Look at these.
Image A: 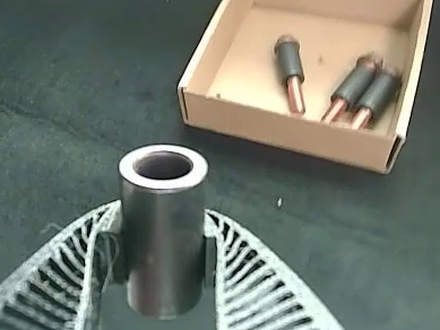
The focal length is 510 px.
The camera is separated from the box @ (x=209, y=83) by 39.5 centimetres.
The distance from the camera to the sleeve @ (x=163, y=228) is 11.4 centimetres.
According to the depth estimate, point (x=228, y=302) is 10.1 centimetres from the camera.
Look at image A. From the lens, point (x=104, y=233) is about 11.8 centimetres away.
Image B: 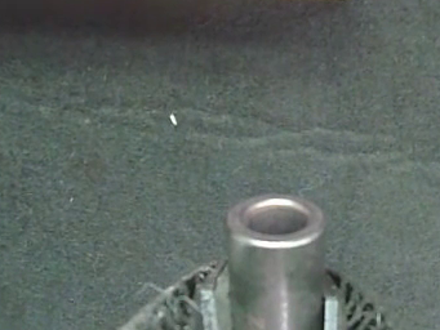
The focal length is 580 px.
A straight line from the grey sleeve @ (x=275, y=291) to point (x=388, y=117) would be 12.3 centimetres long.
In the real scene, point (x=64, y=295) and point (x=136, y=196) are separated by 5.7 centimetres, point to point.
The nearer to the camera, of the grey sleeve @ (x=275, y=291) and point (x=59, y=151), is the grey sleeve @ (x=275, y=291).
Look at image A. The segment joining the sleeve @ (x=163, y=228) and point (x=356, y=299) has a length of 22.9 centimetres.
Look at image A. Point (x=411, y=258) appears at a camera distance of 32.8 centimetres.
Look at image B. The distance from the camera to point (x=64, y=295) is 25.5 centimetres.
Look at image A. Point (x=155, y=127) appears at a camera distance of 38.6 centimetres.
